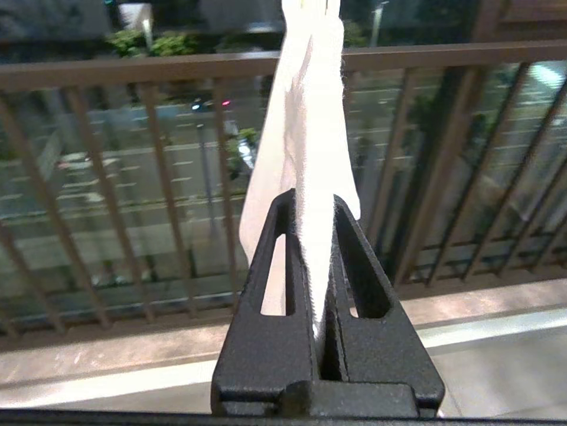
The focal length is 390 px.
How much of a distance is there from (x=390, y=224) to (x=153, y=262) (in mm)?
677

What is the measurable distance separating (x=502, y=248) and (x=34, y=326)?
1459 millimetres

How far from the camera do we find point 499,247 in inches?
48.68

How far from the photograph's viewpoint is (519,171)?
3.367 feet

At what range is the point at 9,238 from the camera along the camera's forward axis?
89.7 cm

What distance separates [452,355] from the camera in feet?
4.699

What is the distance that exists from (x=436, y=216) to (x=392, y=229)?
0.129 meters

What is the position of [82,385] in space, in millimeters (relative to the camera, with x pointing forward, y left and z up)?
(1094, 592, -507)

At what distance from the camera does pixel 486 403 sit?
129.9 cm

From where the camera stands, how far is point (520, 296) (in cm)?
129.3

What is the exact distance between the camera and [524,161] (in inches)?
39.65

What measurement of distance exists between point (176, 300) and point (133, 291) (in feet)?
0.418

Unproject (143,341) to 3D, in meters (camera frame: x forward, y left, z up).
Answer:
(1.136, 0.423, -0.387)

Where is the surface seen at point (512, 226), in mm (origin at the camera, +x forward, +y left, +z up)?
(1176, -699, -41)

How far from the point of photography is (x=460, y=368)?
4.581 ft

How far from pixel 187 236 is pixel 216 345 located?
367 millimetres

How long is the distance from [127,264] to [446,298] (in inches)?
39.56

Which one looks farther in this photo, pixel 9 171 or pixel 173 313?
pixel 173 313

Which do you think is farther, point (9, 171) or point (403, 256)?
point (403, 256)

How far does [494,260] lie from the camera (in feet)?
4.178
